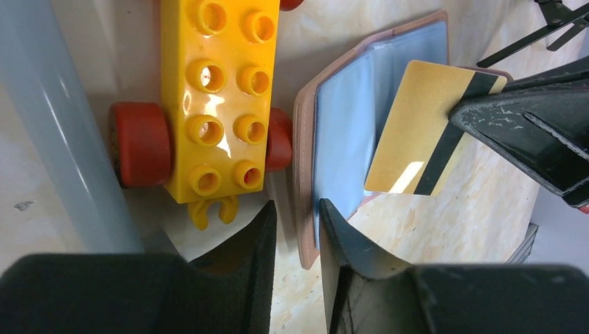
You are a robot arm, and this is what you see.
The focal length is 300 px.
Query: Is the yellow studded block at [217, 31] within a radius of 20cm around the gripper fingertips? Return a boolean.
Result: True
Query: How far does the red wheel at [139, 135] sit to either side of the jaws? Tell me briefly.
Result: Estimate: 4cm to the left.
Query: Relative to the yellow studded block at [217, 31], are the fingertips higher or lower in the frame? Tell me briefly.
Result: In the frame, the fingertips appear lower than the yellow studded block at [217, 31].
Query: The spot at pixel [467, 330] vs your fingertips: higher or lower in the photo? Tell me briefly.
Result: The spot at pixel [467, 330] is lower in the photo.
